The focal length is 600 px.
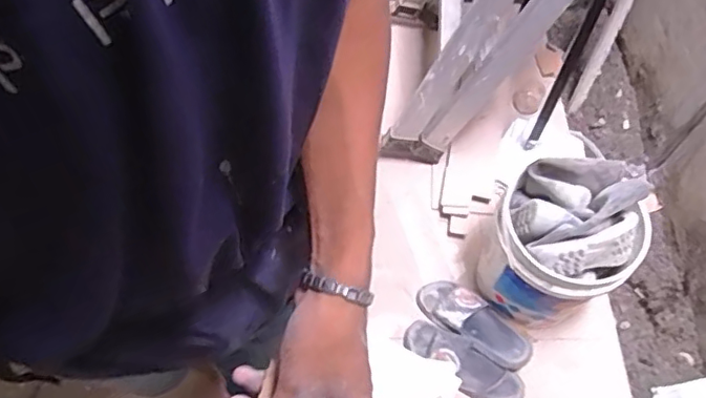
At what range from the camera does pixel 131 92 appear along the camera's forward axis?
24.3cm

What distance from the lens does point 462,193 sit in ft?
5.298

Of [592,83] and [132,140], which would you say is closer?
[132,140]

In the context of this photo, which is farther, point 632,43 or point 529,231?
point 632,43

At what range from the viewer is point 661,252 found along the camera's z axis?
1624 mm

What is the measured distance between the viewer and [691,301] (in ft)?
4.988

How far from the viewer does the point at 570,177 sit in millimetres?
1285

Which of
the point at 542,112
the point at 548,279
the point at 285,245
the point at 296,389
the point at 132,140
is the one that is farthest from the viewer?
the point at 542,112

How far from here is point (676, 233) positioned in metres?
1.587

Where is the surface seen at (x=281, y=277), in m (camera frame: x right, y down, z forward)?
(-0.064, 0.070, 0.532)

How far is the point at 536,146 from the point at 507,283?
481 millimetres

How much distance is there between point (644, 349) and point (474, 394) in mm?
470

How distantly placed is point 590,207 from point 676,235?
52.1 cm

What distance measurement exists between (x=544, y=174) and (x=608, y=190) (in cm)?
12.8

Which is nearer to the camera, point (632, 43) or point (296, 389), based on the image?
point (296, 389)

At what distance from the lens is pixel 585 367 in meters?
1.406

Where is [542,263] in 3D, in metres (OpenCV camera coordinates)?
(0.374, 0.127, 1.192)

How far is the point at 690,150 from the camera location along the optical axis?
1512mm

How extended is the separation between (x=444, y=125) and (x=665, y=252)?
67.9cm

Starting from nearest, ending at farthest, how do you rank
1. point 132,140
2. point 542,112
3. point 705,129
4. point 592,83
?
1. point 132,140
2. point 705,129
3. point 542,112
4. point 592,83

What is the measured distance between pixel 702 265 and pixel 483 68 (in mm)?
722

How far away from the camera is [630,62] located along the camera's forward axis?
5.923ft

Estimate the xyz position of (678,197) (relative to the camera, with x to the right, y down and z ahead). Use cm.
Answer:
(84.4, -0.2, 158.0)
